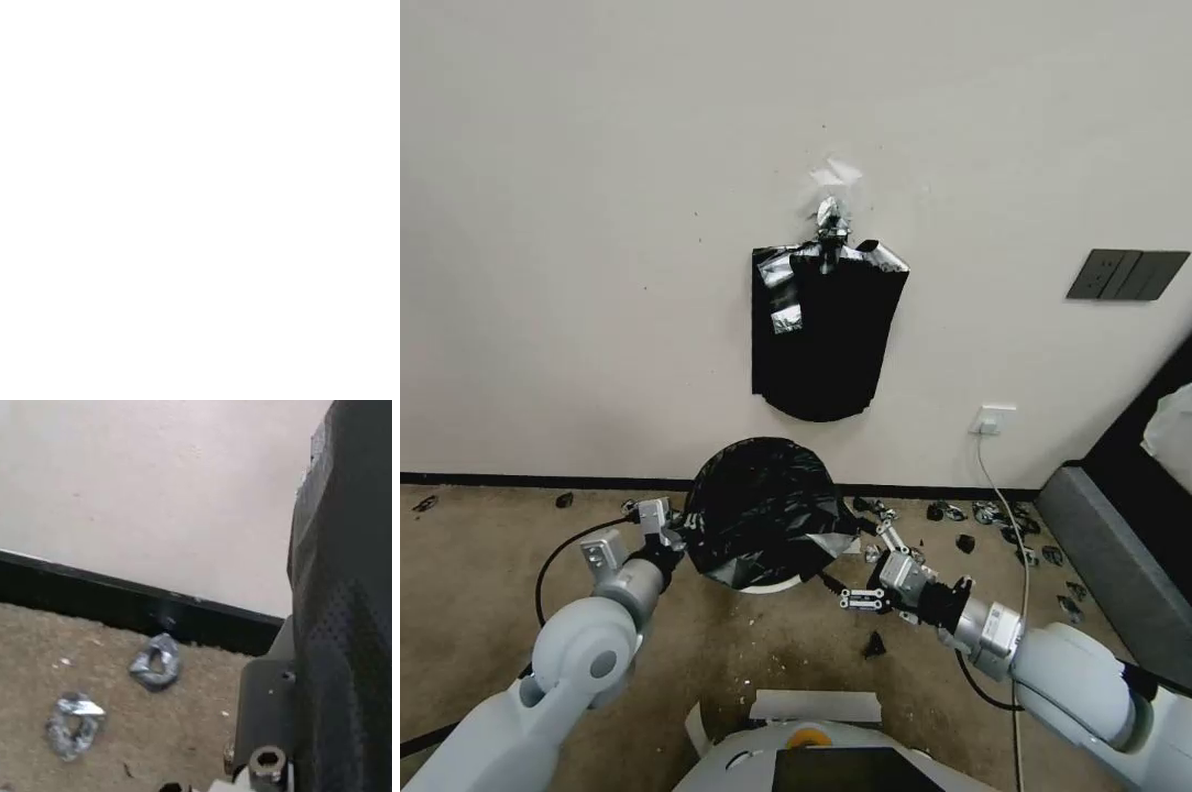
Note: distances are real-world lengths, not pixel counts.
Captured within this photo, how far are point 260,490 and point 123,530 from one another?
148mm

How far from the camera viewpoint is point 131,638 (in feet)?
2.044

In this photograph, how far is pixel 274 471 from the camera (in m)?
0.511

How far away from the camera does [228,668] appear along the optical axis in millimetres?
633

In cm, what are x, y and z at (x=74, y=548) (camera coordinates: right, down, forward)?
(-12.5, -3.8, 57.3)

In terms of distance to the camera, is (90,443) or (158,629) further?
(158,629)

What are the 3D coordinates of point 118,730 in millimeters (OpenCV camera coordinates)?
(-78, 107, 557)

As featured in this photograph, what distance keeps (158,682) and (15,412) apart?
0.255 metres

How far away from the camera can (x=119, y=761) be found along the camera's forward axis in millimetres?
540

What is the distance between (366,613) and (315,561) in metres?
0.018

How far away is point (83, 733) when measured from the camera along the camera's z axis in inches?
21.47

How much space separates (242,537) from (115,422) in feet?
0.523

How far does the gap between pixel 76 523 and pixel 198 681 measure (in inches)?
7.51

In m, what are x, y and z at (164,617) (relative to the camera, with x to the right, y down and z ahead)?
(-0.034, 0.020, 0.617)

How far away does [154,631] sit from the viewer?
24.79 inches

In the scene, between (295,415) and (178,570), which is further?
(178,570)

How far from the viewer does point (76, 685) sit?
0.574 meters

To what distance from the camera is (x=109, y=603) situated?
0.606 metres

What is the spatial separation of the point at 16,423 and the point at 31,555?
120 mm

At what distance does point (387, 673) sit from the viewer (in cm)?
9.7
